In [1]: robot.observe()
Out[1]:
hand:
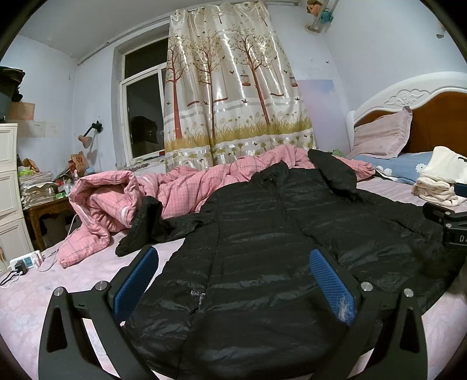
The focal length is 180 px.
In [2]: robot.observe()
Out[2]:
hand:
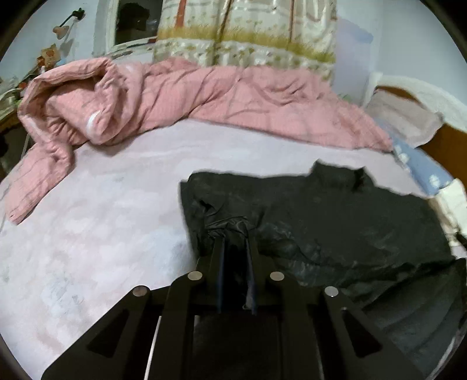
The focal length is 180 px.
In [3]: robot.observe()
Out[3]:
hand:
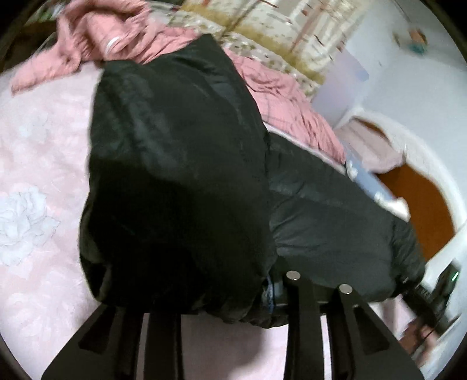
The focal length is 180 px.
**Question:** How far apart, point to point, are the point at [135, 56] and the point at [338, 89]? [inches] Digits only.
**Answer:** 61.2

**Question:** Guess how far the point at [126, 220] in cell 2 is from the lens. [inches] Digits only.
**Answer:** 8.4

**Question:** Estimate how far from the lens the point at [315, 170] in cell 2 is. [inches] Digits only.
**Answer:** 12.4

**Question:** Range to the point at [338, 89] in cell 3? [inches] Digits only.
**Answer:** 45.9

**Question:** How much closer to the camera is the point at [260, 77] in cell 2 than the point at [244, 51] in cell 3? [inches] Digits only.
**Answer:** 14.3

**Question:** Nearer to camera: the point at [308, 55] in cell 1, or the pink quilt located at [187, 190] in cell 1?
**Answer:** pink quilt located at [187, 190] in cell 1

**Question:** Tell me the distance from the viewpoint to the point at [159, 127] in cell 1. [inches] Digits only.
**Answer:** 61.1

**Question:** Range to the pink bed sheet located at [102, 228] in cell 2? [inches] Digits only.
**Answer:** 7.7

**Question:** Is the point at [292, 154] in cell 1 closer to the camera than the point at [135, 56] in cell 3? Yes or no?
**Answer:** No

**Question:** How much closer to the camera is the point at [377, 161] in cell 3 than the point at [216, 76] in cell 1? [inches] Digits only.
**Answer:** 17.1

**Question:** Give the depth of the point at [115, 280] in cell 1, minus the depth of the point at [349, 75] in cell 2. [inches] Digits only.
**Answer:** -34.9

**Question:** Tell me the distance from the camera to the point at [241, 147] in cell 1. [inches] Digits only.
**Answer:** 51.1

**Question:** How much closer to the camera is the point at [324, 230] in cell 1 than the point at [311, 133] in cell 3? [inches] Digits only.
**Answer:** 13.9

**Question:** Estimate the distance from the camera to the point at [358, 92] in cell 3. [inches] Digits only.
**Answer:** 45.2

